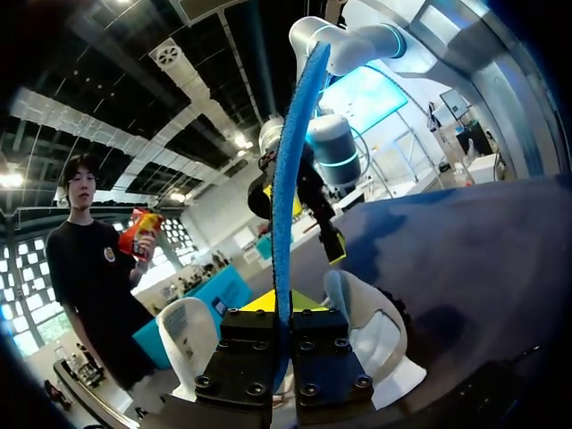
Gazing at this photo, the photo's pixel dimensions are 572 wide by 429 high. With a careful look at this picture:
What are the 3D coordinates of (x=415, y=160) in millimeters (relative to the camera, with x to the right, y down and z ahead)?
(2252, -1011, 2581)

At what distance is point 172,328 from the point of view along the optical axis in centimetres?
10.7

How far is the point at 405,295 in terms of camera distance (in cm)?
19.2

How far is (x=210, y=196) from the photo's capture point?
7908 millimetres

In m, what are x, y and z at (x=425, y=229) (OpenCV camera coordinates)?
(0.267, 0.019, 0.285)

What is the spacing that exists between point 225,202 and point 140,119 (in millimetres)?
4995

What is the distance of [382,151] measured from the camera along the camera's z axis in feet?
10.027

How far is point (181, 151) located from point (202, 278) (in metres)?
5.190

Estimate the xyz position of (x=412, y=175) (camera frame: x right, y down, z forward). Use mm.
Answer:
(2159, -733, 2604)

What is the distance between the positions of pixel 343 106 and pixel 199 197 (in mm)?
7712

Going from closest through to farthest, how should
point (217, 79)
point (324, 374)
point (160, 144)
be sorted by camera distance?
point (324, 374), point (217, 79), point (160, 144)

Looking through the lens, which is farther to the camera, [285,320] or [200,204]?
[200,204]

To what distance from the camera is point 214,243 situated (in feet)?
26.034

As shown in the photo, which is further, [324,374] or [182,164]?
[182,164]

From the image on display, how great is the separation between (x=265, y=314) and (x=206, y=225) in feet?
28.264

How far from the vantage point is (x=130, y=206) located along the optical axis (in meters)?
6.197

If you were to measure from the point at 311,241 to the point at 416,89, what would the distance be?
116.26 inches

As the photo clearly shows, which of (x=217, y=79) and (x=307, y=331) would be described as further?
(x=217, y=79)

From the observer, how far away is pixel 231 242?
7.550 metres

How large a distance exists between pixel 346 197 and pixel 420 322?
3808 millimetres

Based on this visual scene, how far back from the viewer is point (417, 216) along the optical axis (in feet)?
1.150

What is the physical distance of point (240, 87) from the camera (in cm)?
496.6

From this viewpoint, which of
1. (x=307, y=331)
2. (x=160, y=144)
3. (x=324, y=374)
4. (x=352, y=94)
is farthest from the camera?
(x=160, y=144)
